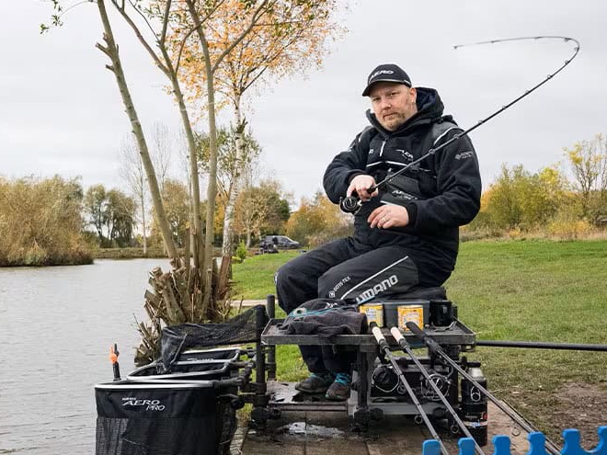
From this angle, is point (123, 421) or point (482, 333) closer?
point (123, 421)

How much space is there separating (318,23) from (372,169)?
1682 cm

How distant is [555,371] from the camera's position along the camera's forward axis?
22.2ft

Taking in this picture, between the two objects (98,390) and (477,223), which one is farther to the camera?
(477,223)

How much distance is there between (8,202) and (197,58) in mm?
32311

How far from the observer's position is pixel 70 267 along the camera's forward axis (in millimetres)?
47160

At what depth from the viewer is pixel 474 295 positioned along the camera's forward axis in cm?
1420

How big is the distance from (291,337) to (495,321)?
23.9 feet

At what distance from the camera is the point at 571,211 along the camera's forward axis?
38476 mm

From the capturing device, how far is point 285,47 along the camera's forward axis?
19.7 metres

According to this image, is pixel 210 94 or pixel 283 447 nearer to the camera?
pixel 283 447

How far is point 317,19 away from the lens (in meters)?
20.1

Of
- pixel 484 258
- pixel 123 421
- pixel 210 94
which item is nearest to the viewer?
pixel 123 421

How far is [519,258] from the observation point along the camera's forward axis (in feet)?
76.4

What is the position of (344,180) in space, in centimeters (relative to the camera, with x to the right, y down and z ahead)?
(23, -27, 442)

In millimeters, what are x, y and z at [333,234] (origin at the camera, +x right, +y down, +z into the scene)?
(1776, 441, 46076)

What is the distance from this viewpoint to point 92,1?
9241 mm

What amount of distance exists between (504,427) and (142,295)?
63.1 feet

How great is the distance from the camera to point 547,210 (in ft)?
144

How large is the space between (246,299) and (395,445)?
491 inches

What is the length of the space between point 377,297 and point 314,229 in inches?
2202

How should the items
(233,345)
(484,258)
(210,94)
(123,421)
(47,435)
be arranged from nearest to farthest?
1. (123,421)
2. (233,345)
3. (47,435)
4. (210,94)
5. (484,258)

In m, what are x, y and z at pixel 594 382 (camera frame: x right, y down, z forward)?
(2.33, 1.25, 6.22)
